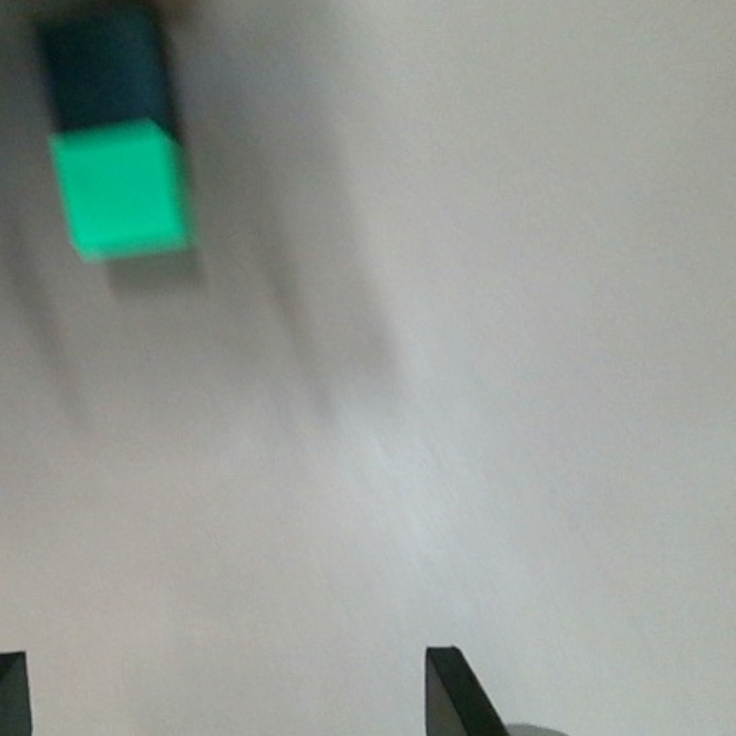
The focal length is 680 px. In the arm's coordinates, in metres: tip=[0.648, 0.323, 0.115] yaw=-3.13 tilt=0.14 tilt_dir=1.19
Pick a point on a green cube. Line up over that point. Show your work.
Green cube: at (120, 190)
Where the gripper would land: (257, 495)
Offset right in the picture ≈ -0.036 m
Offset up in the picture ≈ 0.114 m
Picture right, in the arm's axes = (cos(yaw), sin(yaw)) = (cos(-3.13), sin(-3.13)) = (-1.000, -0.012)
Picture up, in the arm's axes = (-sin(yaw), cos(yaw)) = (0.012, -1.000)
Move = offset right × picture right + offset up × picture up = -0.036 × (-1.000, -0.012) + 0.114 × (0.012, -1.000) = (0.037, -0.114) m
Target = tip + move = (0.648, 0.323) + (0.037, -0.114) = (0.685, 0.209) m
Distance to move = √(0.037² + (-0.114)²) = 0.120 m
Already lined up (within 0.02 m)? 0.120 ≥ 0.02, so no
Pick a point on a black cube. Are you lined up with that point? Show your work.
Black cube: at (107, 68)
Where the gripper would land: (257, 495)
Offset right in the picture ≈ -0.040 m
Offset up in the picture ≈ 0.150 m
Picture right, in the arm's axes = (cos(yaw), sin(yaw)) = (cos(-3.13), sin(-3.13)) = (-1.000, -0.012)
Picture up, in the arm's axes = (-sin(yaw), cos(yaw)) = (0.012, -1.000)
Move = offset right × picture right + offset up × picture up = -0.040 × (-1.000, -0.012) + 0.150 × (0.012, -1.000) = (0.042, -0.150) m
Target = tip + move = (0.648, 0.323) + (0.042, -0.150) = (0.690, 0.173) m
Distance to move = √(0.042² + (-0.150)²) = 0.156 m
Lined up (within 0.02 m)? 0.156 ≥ 0.02, so no
